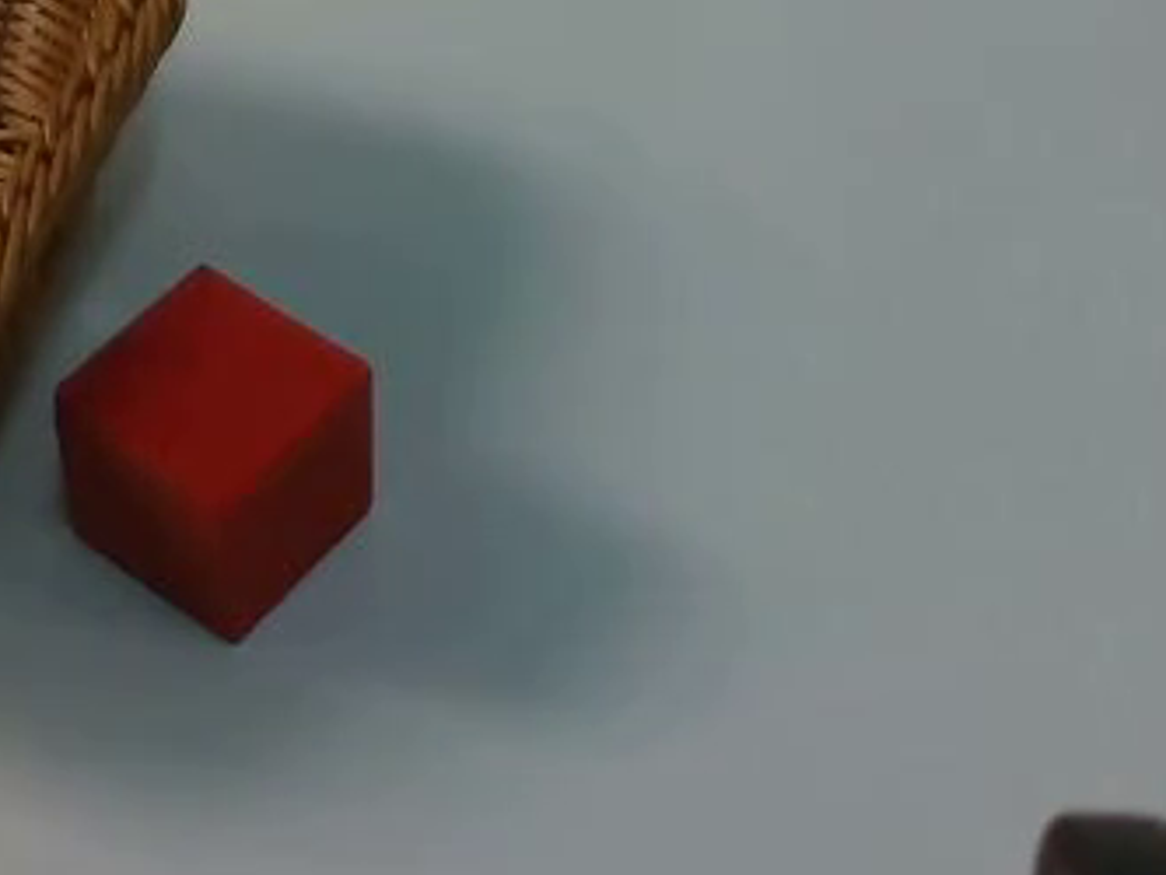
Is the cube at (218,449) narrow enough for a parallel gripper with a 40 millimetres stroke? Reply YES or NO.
NO
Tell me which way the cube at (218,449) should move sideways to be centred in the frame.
right
